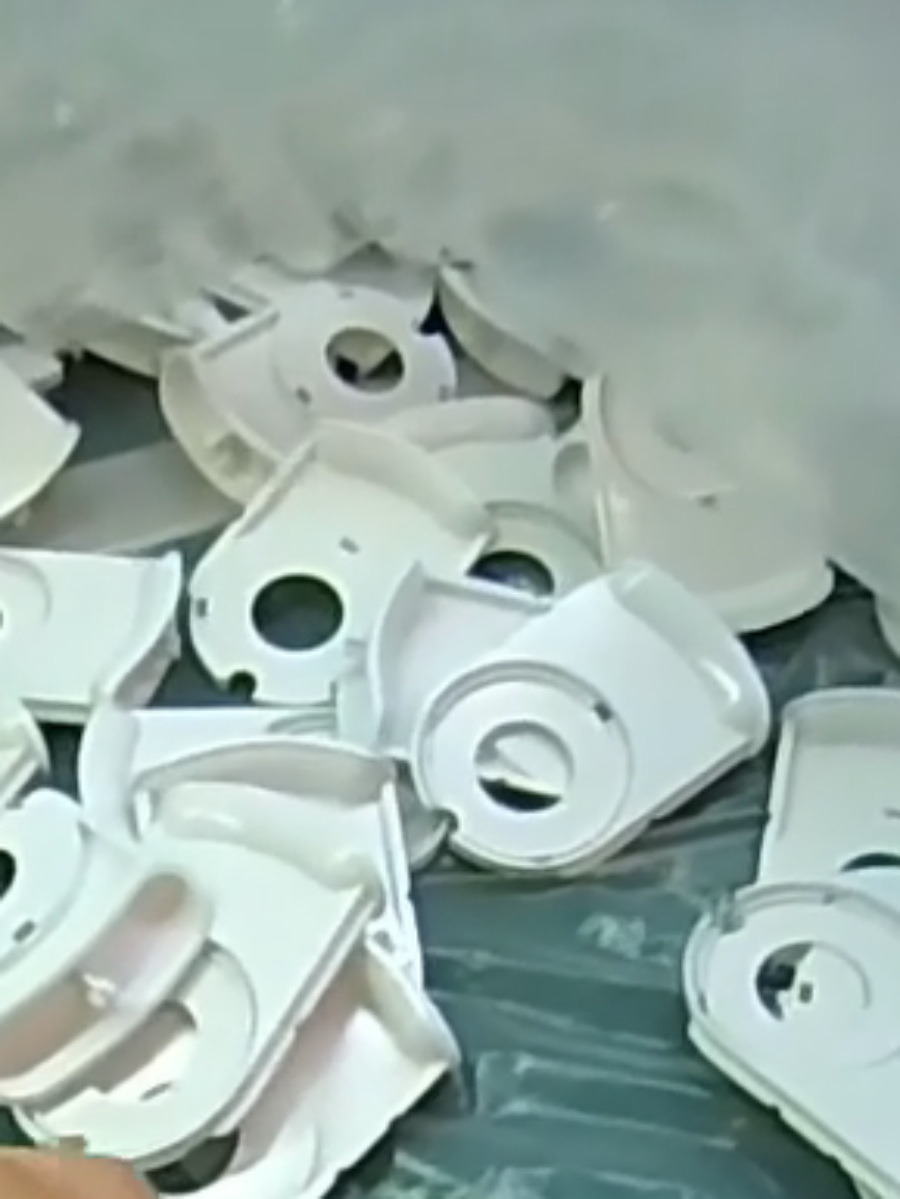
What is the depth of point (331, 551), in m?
0.45
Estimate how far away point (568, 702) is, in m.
0.42
